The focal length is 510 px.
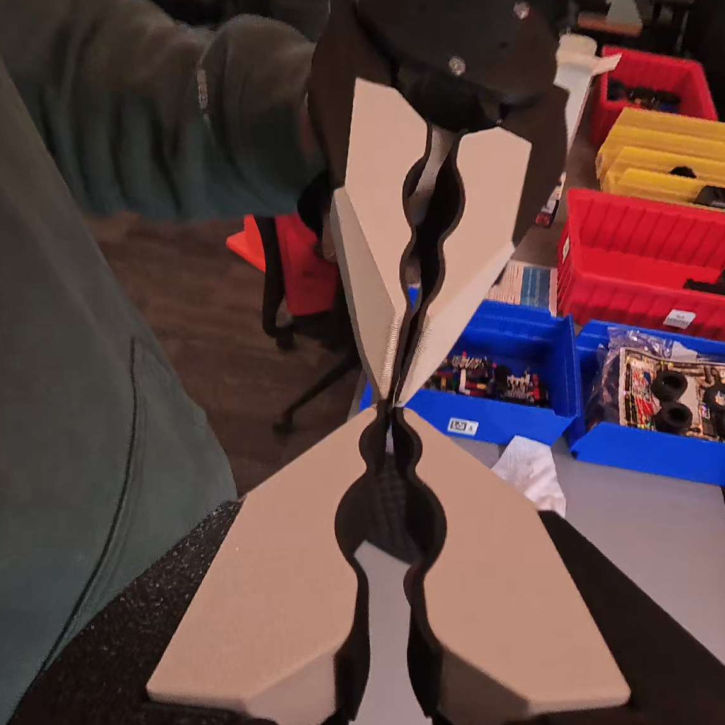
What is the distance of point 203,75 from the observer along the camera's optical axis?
0.327 m

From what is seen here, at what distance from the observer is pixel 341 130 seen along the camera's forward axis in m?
0.172

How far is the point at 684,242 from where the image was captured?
987 mm

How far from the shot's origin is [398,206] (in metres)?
0.166

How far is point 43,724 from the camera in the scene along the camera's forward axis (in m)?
0.056

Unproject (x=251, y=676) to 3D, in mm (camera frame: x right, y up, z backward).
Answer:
(-14, -41, -60)

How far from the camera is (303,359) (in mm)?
1895

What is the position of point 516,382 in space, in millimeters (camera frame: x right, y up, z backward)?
(240, -39, -773)

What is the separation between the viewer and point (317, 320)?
133.0 cm

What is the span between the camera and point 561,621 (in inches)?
2.59

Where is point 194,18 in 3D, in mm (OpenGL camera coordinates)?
(-885, 1790, -3246)

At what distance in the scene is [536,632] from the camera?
0.064 meters
